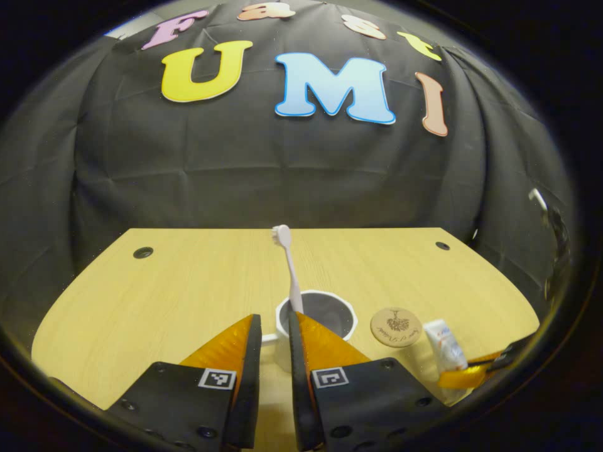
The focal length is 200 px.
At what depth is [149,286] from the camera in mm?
285

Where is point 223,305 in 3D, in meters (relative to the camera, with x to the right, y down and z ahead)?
(-0.126, 0.152, 0.288)

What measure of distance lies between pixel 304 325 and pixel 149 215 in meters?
0.704

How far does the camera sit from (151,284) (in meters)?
0.291

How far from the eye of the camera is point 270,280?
36.6 cm

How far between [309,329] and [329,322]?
0.378 feet

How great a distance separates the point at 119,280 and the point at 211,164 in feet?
1.515

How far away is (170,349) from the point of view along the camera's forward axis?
0.591 ft

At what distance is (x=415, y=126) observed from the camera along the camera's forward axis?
1.818 feet

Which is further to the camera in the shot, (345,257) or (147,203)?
(147,203)

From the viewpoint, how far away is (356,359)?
0.077 metres

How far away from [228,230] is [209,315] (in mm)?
321

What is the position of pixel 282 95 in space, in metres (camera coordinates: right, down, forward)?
(-0.039, -0.475, 0.504)

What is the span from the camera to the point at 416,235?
0.609m

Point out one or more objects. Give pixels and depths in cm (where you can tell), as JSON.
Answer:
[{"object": "white cup", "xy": [316, 313], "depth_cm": 21.7}, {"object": "wooden table", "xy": [181, 295], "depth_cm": 28.7}, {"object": "round wooden coaster", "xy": [396, 327], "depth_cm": 26.5}, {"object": "white toothbrush", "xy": [289, 263]}]

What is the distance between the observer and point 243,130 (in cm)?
52.7

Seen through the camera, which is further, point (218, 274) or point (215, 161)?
point (215, 161)
